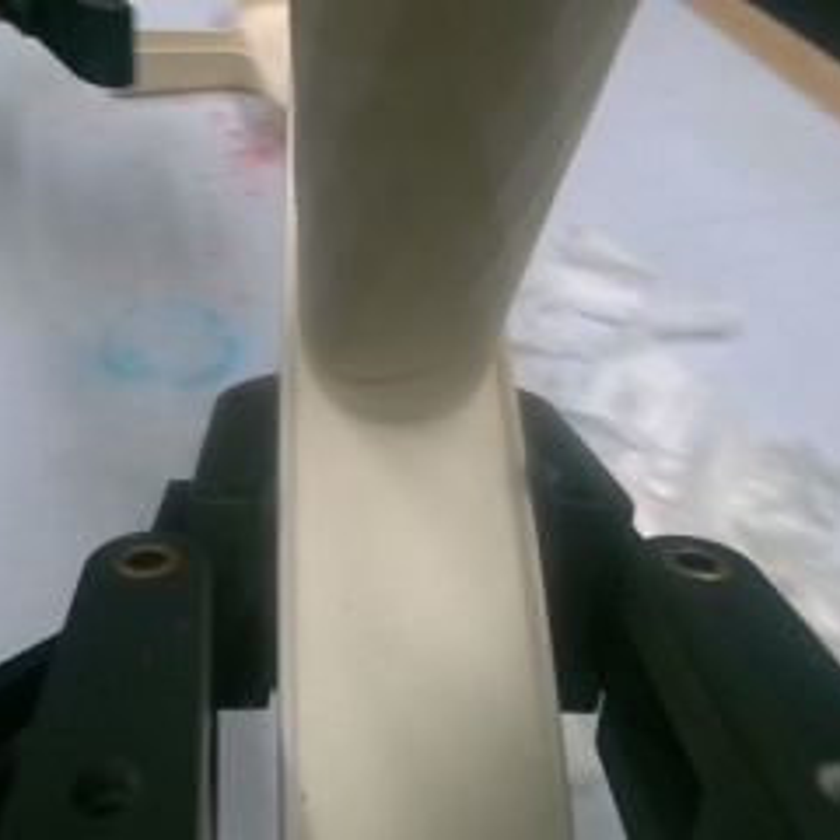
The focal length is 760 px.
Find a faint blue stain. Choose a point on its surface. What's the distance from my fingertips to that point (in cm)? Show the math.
Where the fingertips would meet: pixel (373, 478), depth ≈ 11.2 cm
Faint blue stain: pixel (169, 344), depth ≈ 27.7 cm
Ahead = object depth − fingertip depth = 27.7 − 11.2 = 16.5 cm
Right of the fingertips ≈ -6.1 cm
Down from the fingertips ≈ -3.6 cm
Total distance = √(ahead² + right² + down²) = √(16.5² + (-6.1)² + (-3.6)²) = 18.0 cm
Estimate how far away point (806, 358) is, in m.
0.293
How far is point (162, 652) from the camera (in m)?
0.061
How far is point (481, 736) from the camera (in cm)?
7.0
